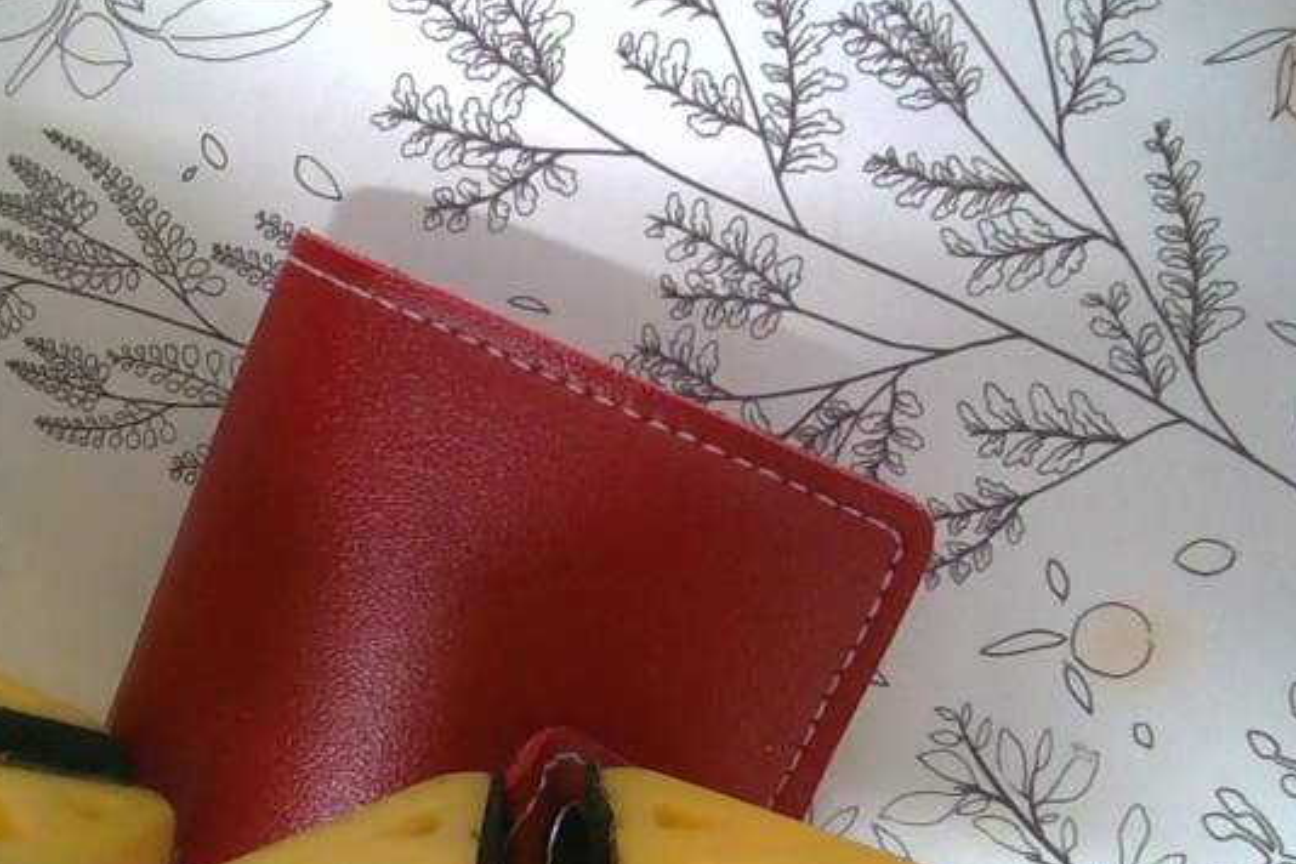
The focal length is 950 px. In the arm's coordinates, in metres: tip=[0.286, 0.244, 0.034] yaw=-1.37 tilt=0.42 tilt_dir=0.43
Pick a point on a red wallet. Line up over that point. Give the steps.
Red wallet: pixel (464, 540)
Going straight down, the gripper lands at: (545, 814)
Offset right in the image ≈ -0.008 m
Offset up in the image ≈ 0.027 m
Image right, in the arm's axes = (cos(yaw), sin(yaw)) = (cos(-1.37), sin(-1.37)) = (0.199, -0.980)
Image up, in the arm's axes = (-sin(yaw), cos(yaw)) = (0.980, 0.199)
Move = offset right * image right + offset up * image up = -0.008 * (0.199, -0.980) + 0.027 * (0.980, 0.199) = (0.025, 0.013) m
New position = tip + move = (0.286, 0.244) + (0.025, 0.013) = (0.311, 0.257) m
Length of the move = sqrt(0.025^2 + 0.013^2) = 0.028 m
Lined up already (within 0.02 m)? 0.028 >= 0.02, so no
